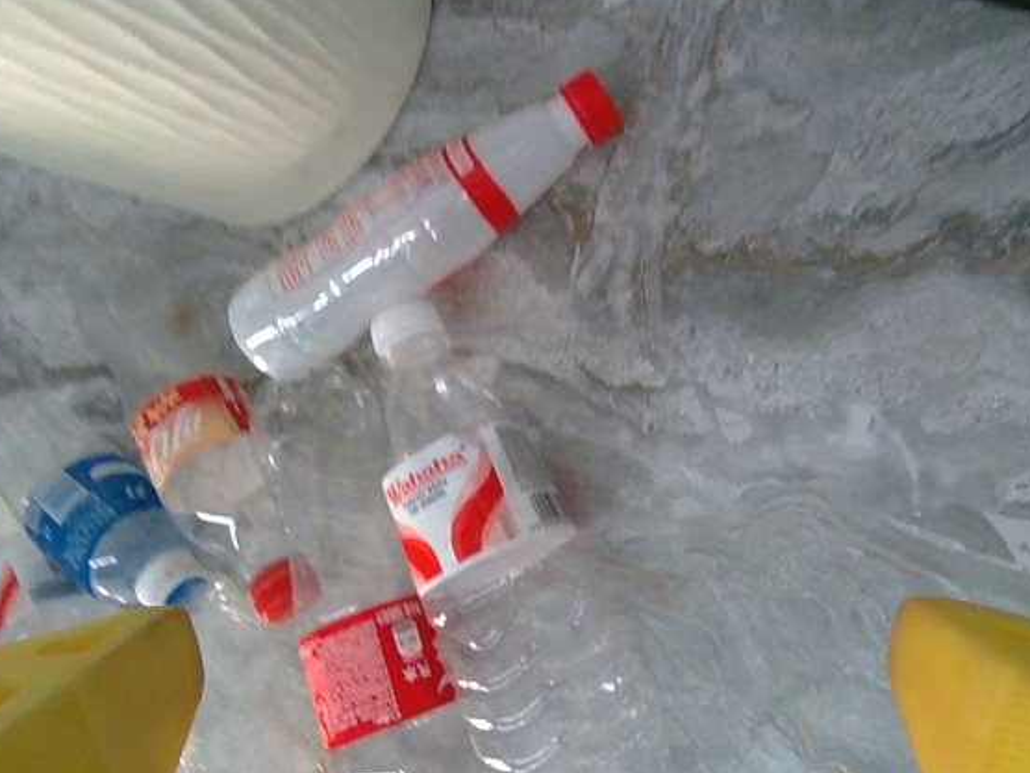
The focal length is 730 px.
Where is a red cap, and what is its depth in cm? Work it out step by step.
Pixel: (582, 93)
Edge pixels: (574, 77), (611, 137)
Apparent size = sqrt((611 - 574)**2 + (137 - 77)**2) = 70 px
Real size ~ 3.0 cm
Distance from the camera = focal length * real size / apparent size = 730 * 3.0 / 70 = 31.3 cm
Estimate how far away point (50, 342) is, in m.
0.532
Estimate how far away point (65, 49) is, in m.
0.270
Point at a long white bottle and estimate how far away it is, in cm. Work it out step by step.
Pixel: (434, 215)
Edge pixels: (243, 350), (608, 94)
Apparent size = sqrt((608 - 243)**2 + (350 - 94)**2) = 446 px
Real size ~ 20.3 cm
Distance from the camera = focal length * real size / apparent size = 730 * 20.3 / 446 = 33.2 cm
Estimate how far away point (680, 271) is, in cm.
30.7
